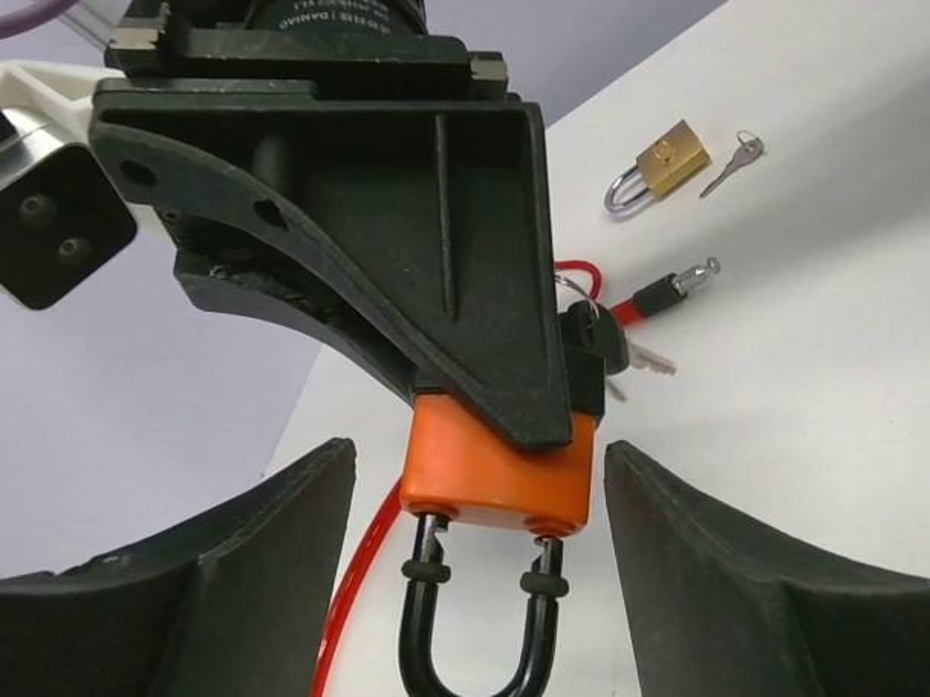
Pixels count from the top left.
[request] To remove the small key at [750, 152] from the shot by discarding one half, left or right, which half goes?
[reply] right
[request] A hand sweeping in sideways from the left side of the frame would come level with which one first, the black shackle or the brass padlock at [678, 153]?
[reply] the black shackle
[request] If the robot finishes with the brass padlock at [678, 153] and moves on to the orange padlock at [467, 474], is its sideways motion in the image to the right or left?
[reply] left
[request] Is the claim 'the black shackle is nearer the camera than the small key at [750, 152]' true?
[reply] yes
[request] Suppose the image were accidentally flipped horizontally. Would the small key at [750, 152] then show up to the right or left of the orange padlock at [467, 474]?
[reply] left
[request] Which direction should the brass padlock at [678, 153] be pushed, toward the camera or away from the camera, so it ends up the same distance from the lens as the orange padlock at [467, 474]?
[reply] toward the camera
